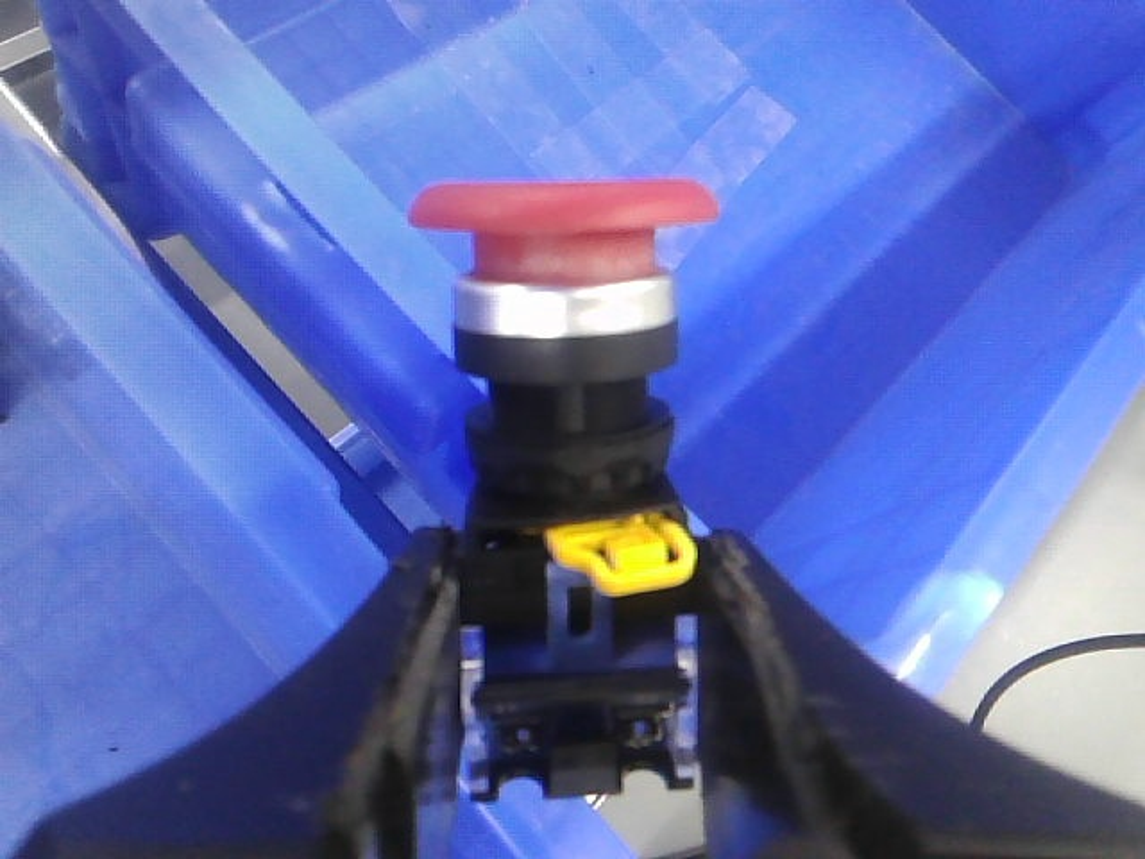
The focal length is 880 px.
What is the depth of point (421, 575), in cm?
10.6
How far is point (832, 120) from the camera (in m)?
0.502
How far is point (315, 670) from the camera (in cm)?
8.3
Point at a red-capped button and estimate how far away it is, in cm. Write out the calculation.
Position in the image: (559, 233)
Edge pixels: (563, 180), (564, 284)
Span in the image = √((564 - 563)² + (284 - 180)²) = 104 px
Physical span ≈ 1.2 cm
Distance = focal length × physical span / span in the image = 880 × 1.2 / 104 = 10.2 cm
